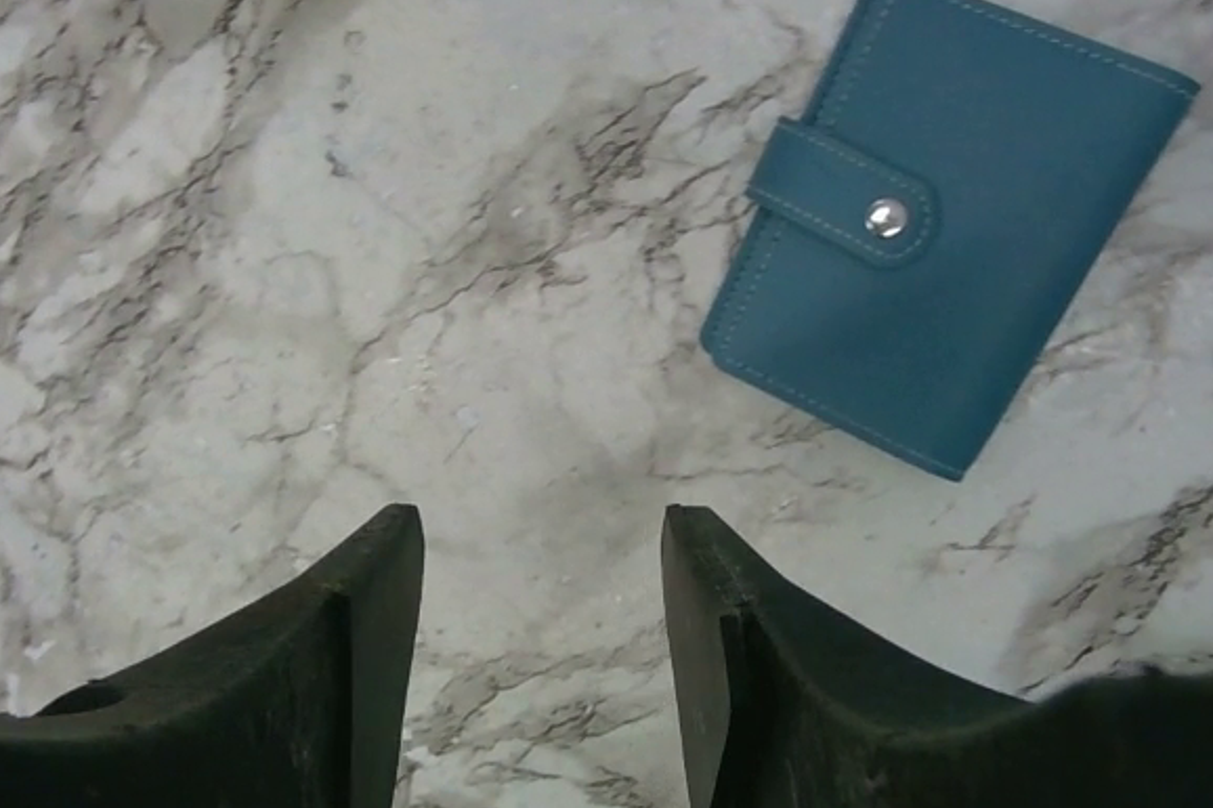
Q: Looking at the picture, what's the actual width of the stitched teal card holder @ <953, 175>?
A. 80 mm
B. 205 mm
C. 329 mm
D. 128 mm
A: A
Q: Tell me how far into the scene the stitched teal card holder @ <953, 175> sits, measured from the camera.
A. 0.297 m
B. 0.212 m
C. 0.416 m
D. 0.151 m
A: B
